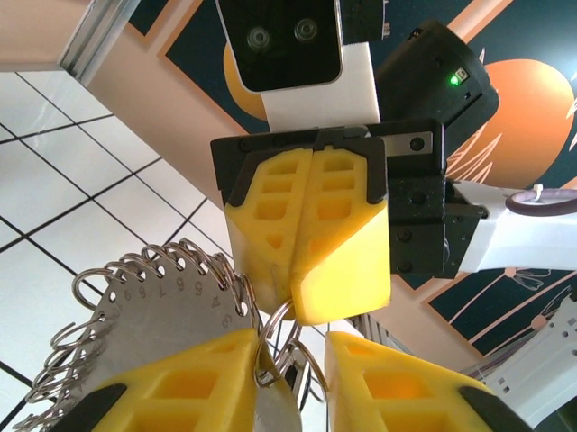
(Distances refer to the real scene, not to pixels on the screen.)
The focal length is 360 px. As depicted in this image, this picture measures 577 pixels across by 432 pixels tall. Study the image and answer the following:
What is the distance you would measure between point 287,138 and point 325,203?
5.6 centimetres

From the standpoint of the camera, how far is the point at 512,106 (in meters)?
0.585

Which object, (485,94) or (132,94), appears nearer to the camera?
(485,94)

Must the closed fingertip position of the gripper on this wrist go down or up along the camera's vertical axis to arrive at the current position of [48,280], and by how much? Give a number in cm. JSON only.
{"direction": "down", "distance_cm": 2.2}

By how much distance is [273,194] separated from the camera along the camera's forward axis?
0.116m

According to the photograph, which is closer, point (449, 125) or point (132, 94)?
point (449, 125)

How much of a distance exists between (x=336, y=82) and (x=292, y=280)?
0.305ft

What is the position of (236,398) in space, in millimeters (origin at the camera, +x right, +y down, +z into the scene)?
(-9, 31, 61)

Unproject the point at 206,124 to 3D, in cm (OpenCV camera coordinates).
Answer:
(-14.6, -17.1, 65.0)

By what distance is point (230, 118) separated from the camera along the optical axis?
2.107 feet

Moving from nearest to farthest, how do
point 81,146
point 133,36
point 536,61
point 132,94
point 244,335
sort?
point 244,335 → point 81,146 → point 536,61 → point 133,36 → point 132,94

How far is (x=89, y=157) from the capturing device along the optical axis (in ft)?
1.529

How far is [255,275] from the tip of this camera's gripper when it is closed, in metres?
0.023

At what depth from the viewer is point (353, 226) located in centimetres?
9.7

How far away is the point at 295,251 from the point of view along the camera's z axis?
0.094 meters

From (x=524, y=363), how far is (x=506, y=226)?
0.776 feet

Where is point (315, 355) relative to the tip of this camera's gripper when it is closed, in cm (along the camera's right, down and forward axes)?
(4.1, 17.2, 44.1)

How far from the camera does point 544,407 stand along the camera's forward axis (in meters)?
0.380

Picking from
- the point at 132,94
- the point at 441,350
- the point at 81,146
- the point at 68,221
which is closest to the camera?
the point at 68,221

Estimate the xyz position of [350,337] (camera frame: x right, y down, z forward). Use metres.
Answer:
(0.015, 0.028, 0.083)

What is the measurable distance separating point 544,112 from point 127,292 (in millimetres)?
690

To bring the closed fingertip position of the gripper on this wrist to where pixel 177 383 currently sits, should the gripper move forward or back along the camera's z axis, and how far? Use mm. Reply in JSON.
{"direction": "back", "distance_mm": 23}

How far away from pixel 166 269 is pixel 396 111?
154 mm

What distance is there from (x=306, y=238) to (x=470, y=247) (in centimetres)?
20.1

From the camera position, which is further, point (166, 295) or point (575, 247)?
point (575, 247)

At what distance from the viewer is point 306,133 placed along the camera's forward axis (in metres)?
0.152

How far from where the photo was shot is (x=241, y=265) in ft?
0.365
